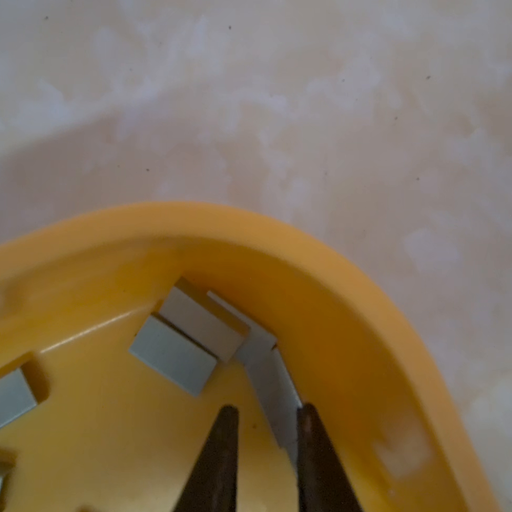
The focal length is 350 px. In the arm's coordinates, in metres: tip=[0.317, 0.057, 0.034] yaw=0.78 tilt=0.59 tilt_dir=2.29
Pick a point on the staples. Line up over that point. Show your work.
Staples: at (173, 364)
Where the gripper would land: (260, 397)
Offset right in the image ≈ -0.027 m
Offset up in the image ≈ 0.011 m
Image right, in the arm's axes = (cos(yaw), sin(yaw)) = (cos(0.78), sin(0.78)) = (0.711, 0.703)
Image up, in the arm's axes = (-sin(yaw), cos(yaw)) = (-0.703, 0.711)
Move = offset right · image right + offset up · image up = -0.027 · (0.711, 0.703) + 0.011 · (-0.703, 0.711) = (-0.027, -0.011) m
Goal = tip + move = (0.317, 0.057) + (-0.027, -0.011) = (0.290, 0.046) m
Length of the move = √((-0.027)² + (-0.011)²) = 0.029 m
Lined up before the move (within 0.02 m)? 0.029 ≥ 0.02, so no
